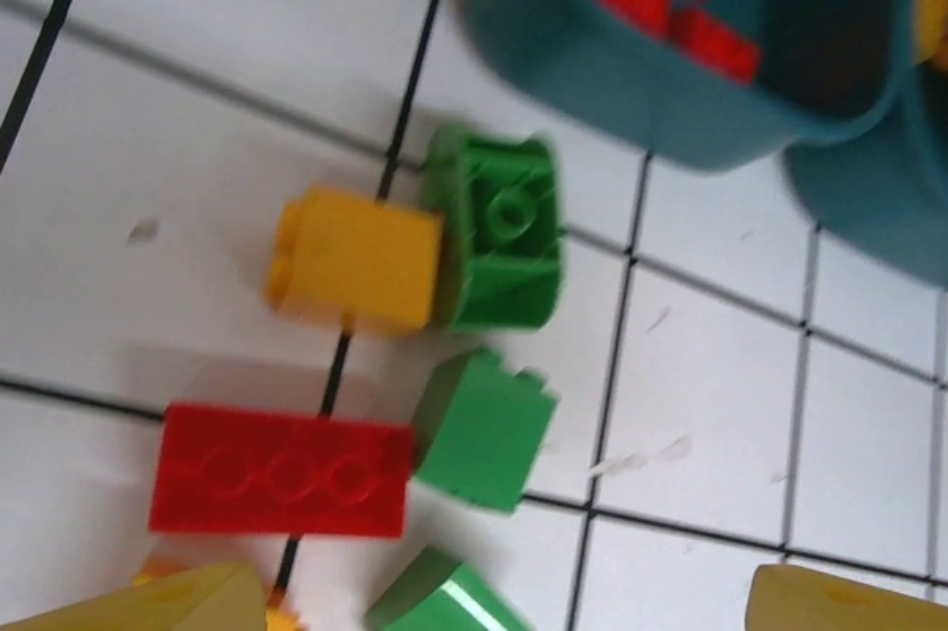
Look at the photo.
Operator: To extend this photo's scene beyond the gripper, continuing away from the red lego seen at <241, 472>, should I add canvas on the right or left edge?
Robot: Right
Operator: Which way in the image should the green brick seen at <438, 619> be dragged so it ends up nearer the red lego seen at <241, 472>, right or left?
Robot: Left
